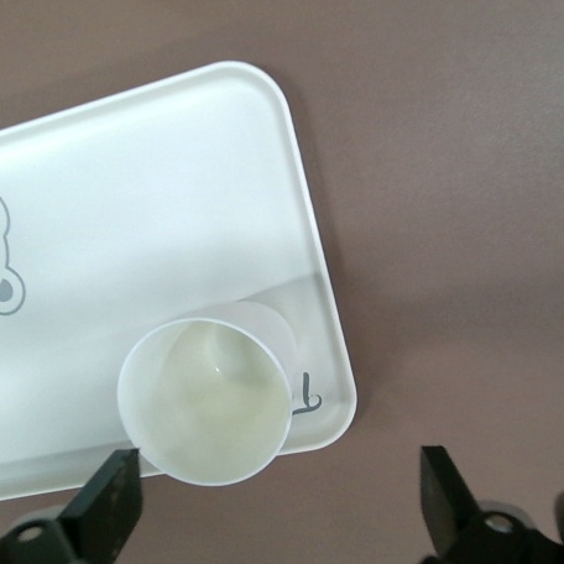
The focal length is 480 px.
wrist cam says up or down from the gripper axis for the tray at (74, 229)? Return JSON. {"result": "up"}
Should you shift left or right to be lined up with the tray at (74, 229)? Return JSON. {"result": "left"}
Does the extended centerline of the gripper come within 30 millimeters of the white cup at (205, 381)? Return JSON. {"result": false}
How much more forward travel do the fingers need to be level with the tray at (74, 229)? Report lengths in millimeters. Return JSON. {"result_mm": 130}
How far ahead of the fingertips, along the approach axis, is the white cup at (205, 381)? Report lengths in millimeters. Return JSON. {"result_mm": 116}
